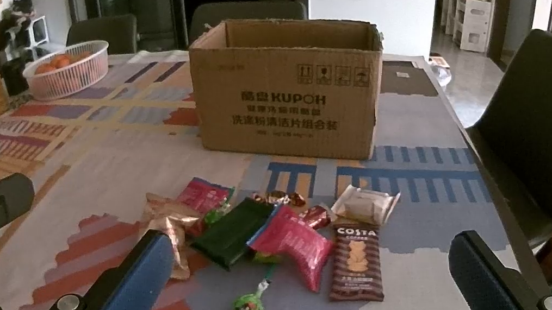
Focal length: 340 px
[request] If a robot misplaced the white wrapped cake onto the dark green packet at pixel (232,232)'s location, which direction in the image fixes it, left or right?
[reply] Right
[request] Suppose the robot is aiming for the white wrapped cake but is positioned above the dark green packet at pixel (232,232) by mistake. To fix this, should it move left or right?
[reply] Right
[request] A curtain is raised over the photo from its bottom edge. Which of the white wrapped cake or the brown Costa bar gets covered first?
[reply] The brown Costa bar
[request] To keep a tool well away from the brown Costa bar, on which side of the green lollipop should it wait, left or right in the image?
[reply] Left
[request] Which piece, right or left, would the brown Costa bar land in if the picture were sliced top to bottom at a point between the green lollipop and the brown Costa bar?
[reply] Right
